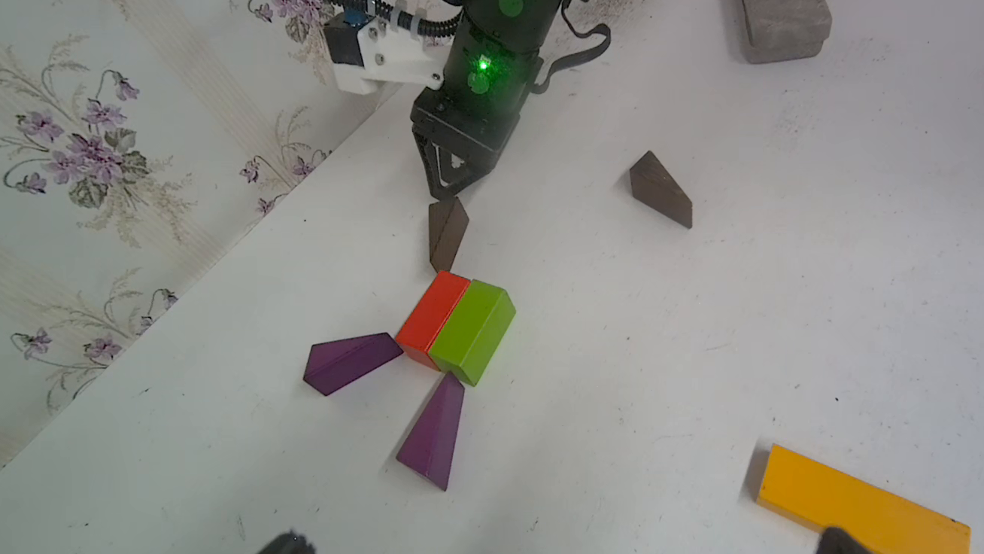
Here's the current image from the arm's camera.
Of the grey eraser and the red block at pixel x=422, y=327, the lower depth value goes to the red block.
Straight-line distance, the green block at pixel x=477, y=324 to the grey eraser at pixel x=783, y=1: 40 centimeters.
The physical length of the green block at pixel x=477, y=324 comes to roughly 6 centimeters.
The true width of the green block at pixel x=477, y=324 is 4 centimeters.
